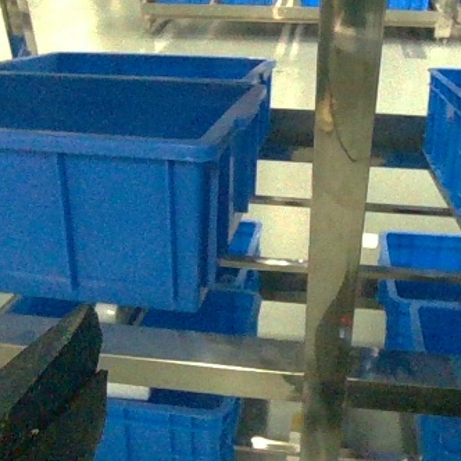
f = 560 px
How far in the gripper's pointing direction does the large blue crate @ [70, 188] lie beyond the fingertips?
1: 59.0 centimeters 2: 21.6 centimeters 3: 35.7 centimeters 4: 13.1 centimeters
3
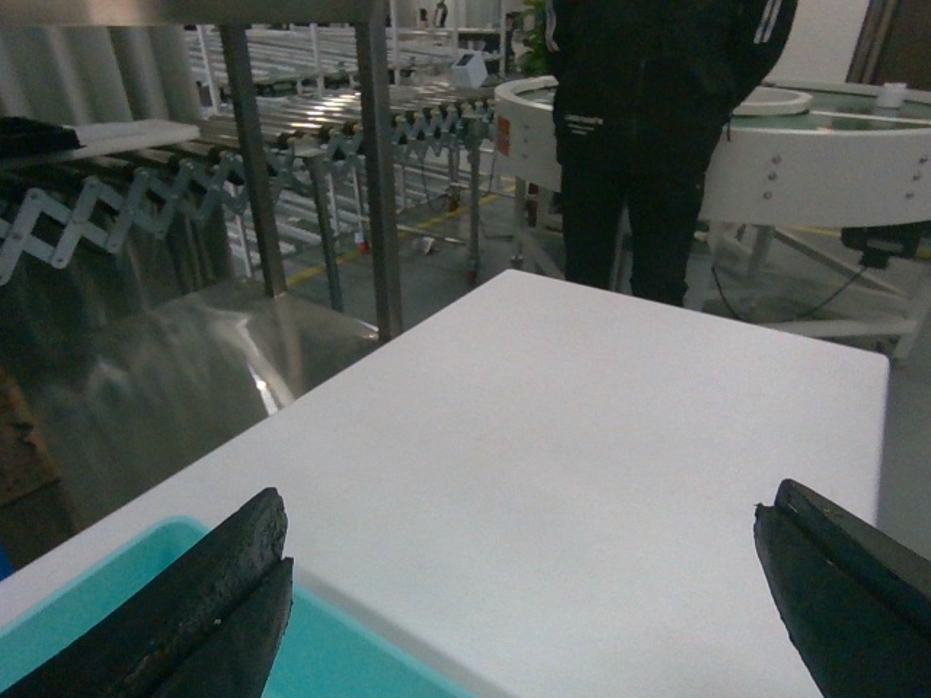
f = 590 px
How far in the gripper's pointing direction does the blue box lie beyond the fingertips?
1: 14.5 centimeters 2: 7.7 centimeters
2
